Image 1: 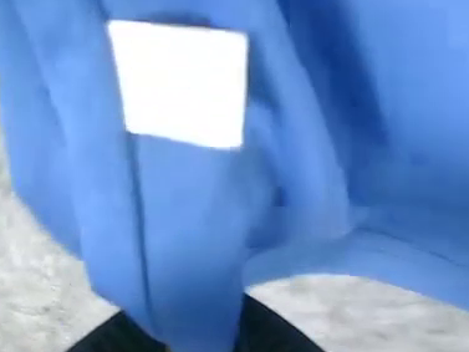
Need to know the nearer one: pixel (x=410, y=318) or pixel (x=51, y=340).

pixel (x=410, y=318)

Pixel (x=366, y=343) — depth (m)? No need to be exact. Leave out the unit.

0.19

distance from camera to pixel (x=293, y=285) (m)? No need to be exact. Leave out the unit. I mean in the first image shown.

0.18

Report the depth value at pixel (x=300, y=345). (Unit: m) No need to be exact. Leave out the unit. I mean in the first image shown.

0.11

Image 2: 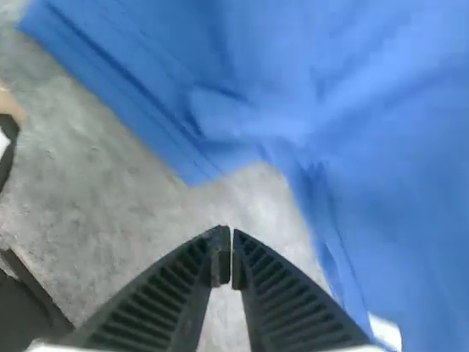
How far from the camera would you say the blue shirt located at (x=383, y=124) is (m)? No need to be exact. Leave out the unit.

0.18

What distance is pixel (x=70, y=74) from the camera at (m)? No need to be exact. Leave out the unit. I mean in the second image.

0.18

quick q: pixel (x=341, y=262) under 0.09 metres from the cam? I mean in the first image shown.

no

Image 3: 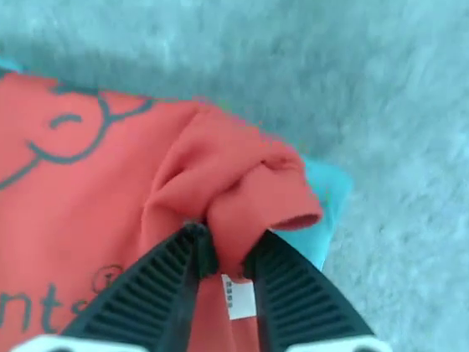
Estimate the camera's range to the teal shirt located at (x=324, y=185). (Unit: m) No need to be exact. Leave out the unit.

0.17

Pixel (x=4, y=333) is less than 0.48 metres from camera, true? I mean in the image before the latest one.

yes

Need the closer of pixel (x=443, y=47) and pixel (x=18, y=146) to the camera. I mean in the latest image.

pixel (x=18, y=146)

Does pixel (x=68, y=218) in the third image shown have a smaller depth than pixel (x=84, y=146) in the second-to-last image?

yes

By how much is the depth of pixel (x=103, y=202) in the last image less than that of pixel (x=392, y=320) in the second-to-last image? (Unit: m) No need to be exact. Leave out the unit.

0.09

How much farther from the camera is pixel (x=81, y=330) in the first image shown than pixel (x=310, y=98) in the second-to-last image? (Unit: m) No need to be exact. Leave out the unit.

0.03

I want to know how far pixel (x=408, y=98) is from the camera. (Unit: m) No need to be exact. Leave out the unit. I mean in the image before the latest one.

0.18

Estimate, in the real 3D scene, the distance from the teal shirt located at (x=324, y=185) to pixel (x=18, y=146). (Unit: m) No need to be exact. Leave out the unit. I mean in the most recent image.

0.12

